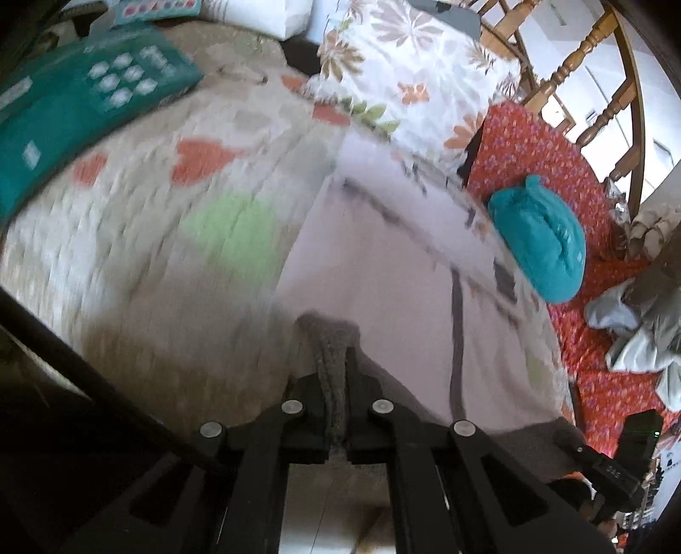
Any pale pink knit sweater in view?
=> yes
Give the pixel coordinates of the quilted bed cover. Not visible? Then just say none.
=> x=141, y=239
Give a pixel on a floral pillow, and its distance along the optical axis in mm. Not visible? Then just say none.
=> x=409, y=68, 402 mm
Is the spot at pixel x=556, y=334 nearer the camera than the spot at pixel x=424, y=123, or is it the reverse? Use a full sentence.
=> Of the spot at pixel x=556, y=334 and the spot at pixel x=424, y=123, nearest the camera position is the spot at pixel x=424, y=123.
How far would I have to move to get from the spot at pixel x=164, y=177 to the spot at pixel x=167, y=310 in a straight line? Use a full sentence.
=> The distance of the spot at pixel x=164, y=177 from the spot at pixel x=167, y=310 is about 128 mm.
